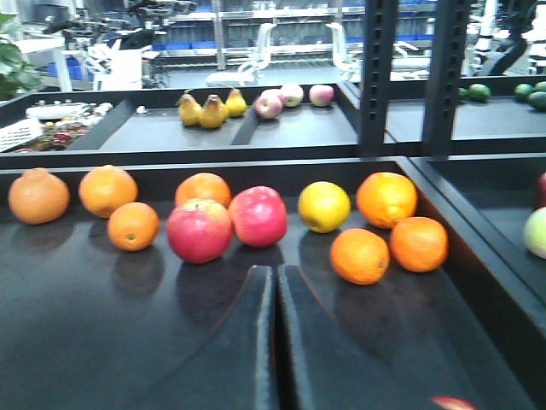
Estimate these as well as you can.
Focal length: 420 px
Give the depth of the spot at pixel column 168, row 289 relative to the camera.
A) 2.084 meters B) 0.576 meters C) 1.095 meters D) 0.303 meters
B) 0.576 meters
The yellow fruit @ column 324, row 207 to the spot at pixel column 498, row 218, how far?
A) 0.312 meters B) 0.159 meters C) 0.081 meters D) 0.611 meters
A) 0.312 meters
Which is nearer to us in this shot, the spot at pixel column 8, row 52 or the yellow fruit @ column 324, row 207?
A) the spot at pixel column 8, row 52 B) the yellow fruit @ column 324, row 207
B) the yellow fruit @ column 324, row 207
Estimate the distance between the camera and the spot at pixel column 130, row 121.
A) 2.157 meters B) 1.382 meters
B) 1.382 meters
